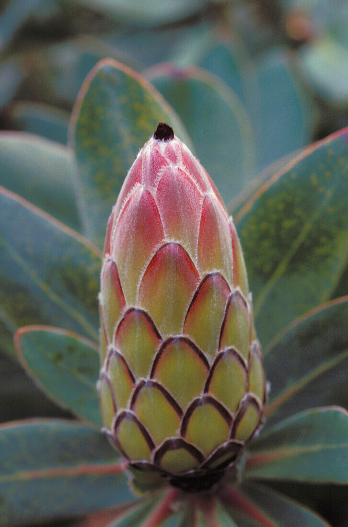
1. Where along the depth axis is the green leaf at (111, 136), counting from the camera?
The green leaf at (111, 136) lies at roughly 27.4 cm from the camera.
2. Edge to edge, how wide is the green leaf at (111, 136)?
The estimated width of the green leaf at (111, 136) is 3.7 cm.
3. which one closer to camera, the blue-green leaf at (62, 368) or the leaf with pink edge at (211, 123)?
Looking at the blue-green leaf at (62, 368) and the leaf with pink edge at (211, 123), what sits nearer the lens is the blue-green leaf.
